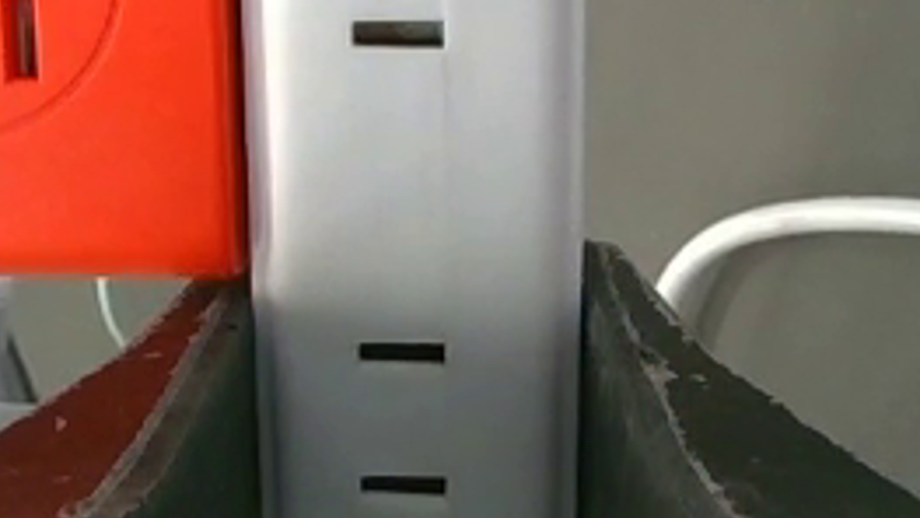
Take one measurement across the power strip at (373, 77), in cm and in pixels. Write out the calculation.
Physical size ≈ 2.8 cm
Edges: (250, 77), (582, 77)
Size in the image = 582 − 250 = 332 px
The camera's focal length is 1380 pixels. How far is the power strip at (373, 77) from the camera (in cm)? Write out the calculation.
Distance = focal length × physical size / size in the image = 1380 × 2.8 / 332 = 11.6 cm
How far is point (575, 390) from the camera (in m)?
0.126
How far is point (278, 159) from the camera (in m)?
0.119
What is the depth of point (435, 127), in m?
0.117
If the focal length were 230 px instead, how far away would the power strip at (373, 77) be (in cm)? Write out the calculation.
Distance = focal length × physical size / size in the image = 230 × 2.8 / 332 = 1.9 cm
